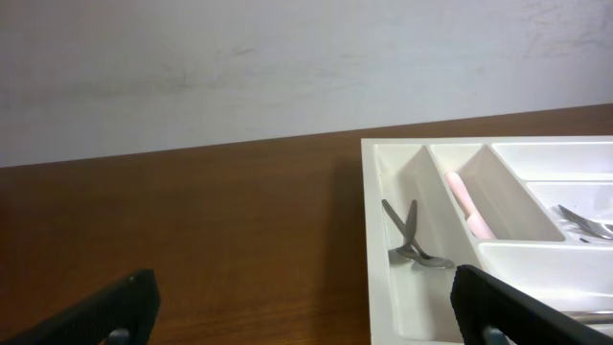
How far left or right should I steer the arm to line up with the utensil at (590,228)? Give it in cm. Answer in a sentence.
With respect to the gripper tips, the lateral displacement of the utensil at (590,228) is 31.3 cm right.
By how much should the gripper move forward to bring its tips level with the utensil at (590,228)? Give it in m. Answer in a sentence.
Along where the gripper points, the separation between its tips and the utensil at (590,228) is 0.209 m.
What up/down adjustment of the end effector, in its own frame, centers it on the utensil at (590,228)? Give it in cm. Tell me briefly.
Shift 13.2 cm down.
